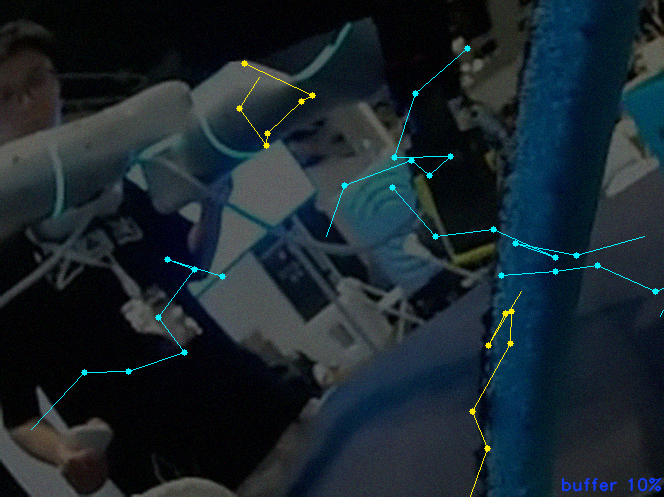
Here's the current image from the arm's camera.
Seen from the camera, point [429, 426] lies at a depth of 0.47 m.
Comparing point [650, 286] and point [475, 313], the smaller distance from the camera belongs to point [650, 286].
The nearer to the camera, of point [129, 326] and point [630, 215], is point [630, 215].
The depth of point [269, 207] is 1.99 m.
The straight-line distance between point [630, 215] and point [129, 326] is 0.80 m.
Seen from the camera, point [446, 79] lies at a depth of 0.19 m.
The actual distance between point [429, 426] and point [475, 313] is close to 0.26 m.
